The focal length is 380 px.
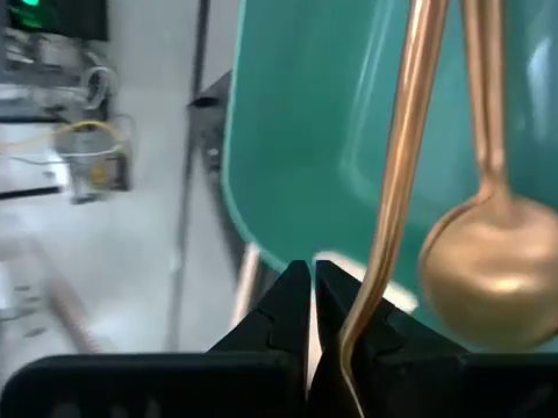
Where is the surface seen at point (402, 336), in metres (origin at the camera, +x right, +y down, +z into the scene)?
(0.021, 0.022, 0.064)

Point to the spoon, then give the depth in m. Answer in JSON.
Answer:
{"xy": [501, 261], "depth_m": 0.118}

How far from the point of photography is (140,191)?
2.26m

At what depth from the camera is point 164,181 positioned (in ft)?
6.75

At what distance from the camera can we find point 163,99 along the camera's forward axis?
191.7 cm

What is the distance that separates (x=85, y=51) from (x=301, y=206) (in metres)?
2.61

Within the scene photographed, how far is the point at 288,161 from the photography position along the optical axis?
19.8cm

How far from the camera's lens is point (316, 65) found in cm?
18.6

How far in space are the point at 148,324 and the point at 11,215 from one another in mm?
2310

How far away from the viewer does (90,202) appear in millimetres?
2790

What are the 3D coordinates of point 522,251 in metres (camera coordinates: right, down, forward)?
(0.076, 0.013, 0.117)

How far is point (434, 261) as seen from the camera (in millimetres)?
130

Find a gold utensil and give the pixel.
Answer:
(396, 174)

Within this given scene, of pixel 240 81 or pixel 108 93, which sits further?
pixel 108 93

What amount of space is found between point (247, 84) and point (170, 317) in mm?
2352

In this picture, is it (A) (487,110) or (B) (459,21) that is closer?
(A) (487,110)

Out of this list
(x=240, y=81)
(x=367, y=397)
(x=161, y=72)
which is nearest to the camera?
(x=367, y=397)

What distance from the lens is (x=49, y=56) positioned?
7.724ft

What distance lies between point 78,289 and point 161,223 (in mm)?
1769
